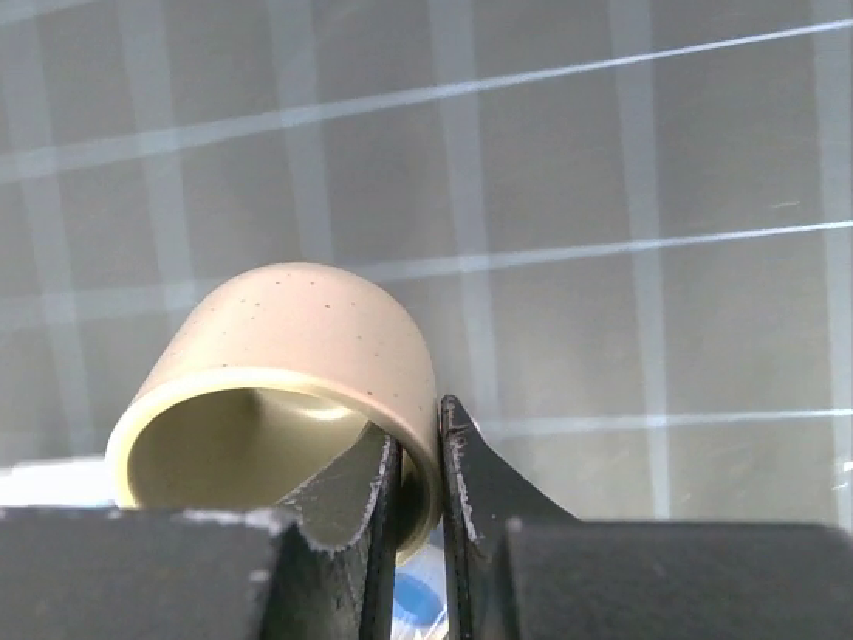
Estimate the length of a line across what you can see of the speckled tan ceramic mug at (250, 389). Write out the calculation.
True size ≈ 5.6 cm
Edge pixels: (150, 372), (435, 423)
Size in pixels = √((435 − 150)² + (423 − 372)²) = 290 px
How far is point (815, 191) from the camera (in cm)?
34.4
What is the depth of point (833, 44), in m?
0.333
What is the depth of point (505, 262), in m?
0.386
